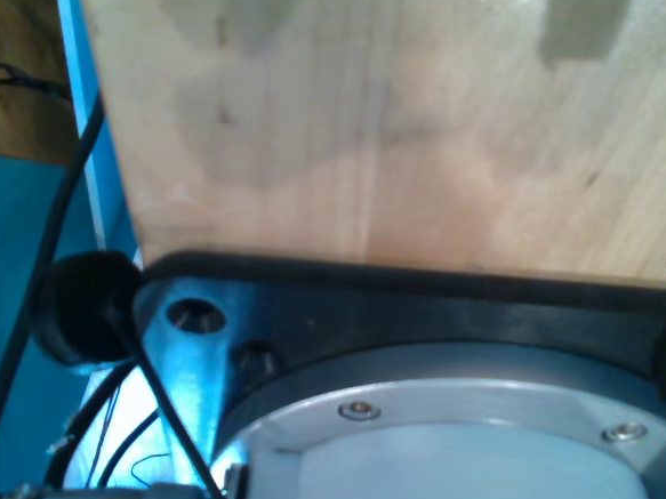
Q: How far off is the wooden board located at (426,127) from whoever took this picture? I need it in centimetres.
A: Depth: 10.9 cm.
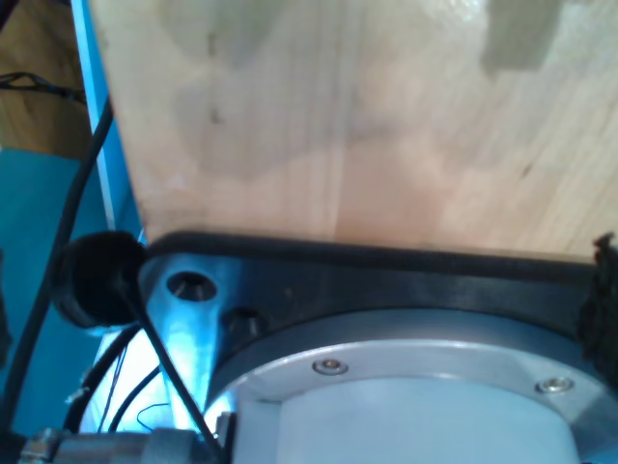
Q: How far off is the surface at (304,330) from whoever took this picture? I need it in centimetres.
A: Depth: 13.7 cm.
